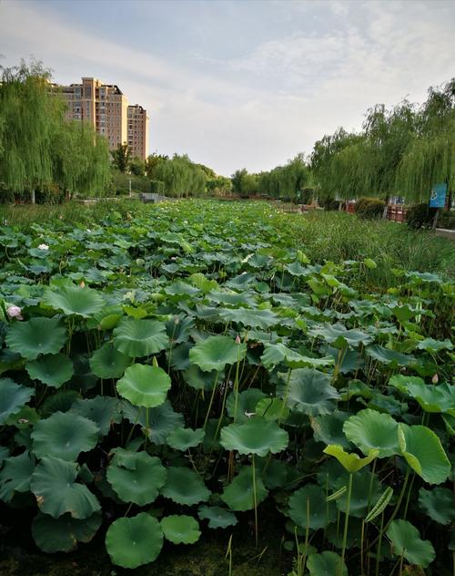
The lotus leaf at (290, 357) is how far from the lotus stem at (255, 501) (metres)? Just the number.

1.07

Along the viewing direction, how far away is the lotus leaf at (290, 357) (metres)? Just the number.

4.57

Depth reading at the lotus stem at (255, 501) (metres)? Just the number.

4.33

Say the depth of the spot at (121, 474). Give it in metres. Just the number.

4.27

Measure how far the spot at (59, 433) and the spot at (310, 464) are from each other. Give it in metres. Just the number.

1.99

